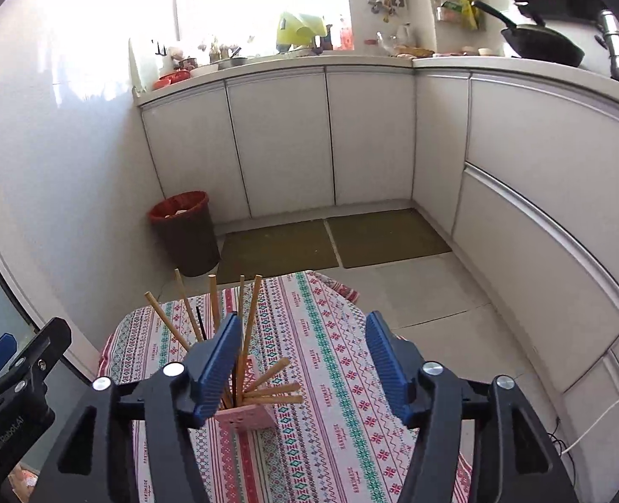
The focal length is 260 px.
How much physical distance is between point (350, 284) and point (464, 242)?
46.5 cm

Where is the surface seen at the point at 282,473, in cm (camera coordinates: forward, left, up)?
(25.5, 3.5, -29.9)

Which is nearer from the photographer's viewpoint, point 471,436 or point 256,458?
point 256,458

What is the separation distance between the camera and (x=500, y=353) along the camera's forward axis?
0.592 m

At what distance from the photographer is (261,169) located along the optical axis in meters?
1.085

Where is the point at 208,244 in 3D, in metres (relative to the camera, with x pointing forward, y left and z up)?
(1.021, 0.417, 0.029)

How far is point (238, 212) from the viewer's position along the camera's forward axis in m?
1.198

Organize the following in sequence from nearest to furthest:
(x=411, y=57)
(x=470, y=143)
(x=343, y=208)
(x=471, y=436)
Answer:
(x=471, y=436) < (x=470, y=143) < (x=411, y=57) < (x=343, y=208)

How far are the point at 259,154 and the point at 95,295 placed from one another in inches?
32.61

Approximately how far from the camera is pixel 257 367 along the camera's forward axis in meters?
0.402

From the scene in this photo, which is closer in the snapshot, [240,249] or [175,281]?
[175,281]

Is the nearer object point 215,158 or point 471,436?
point 471,436

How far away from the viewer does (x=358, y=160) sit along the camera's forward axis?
1.109m

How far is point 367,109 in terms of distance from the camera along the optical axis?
970mm

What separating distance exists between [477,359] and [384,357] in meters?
0.739

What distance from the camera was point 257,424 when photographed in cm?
30.0

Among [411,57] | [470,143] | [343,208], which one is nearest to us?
[470,143]

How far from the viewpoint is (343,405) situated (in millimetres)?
338

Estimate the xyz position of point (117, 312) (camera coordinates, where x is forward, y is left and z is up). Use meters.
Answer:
(0.644, 0.605, -0.193)

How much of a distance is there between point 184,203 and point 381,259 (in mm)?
870

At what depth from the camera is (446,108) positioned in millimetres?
761

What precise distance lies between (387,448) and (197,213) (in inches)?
36.39

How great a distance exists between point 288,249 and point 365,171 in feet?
1.648
